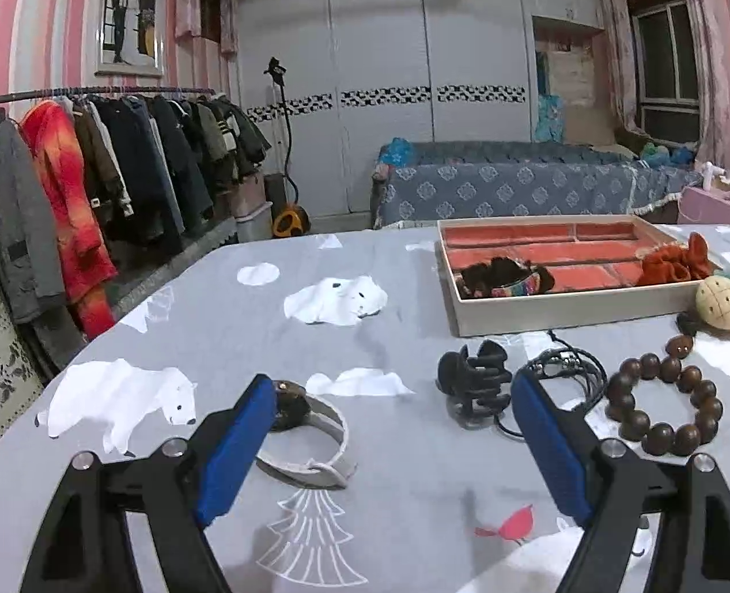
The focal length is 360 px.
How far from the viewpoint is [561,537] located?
0.119 meters

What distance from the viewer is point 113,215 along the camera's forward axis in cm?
121.8

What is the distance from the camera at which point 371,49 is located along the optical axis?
109.99 inches

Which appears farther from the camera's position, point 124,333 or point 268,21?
point 268,21

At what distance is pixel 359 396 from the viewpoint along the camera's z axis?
0.783 ft

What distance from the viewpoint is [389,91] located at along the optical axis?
9.794 feet

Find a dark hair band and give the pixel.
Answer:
(507, 278)

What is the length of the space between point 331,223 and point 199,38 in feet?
7.256

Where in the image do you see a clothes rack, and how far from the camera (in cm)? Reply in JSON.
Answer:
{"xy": [103, 177], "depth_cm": 98.9}

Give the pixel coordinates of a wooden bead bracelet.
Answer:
(662,402)

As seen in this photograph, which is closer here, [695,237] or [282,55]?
[695,237]

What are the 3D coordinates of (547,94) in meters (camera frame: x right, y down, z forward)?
(1.839, -2.067, 2.850)

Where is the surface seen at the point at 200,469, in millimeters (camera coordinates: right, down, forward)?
(-38, 40, 68)

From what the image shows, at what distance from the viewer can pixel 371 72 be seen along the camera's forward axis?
291.2 cm

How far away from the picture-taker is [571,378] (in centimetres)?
21.8

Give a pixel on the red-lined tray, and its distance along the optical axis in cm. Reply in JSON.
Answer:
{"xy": [564, 316], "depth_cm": 26.7}

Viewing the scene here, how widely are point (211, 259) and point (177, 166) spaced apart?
1.340m

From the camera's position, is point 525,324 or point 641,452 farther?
point 525,324

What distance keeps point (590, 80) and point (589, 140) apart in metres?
0.723

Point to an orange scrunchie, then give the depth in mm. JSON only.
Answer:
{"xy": [674, 261], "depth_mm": 269}

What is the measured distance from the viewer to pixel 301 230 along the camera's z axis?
3102 millimetres

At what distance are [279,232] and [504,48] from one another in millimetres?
2840

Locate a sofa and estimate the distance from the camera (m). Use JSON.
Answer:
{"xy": [507, 183], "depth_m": 1.417}
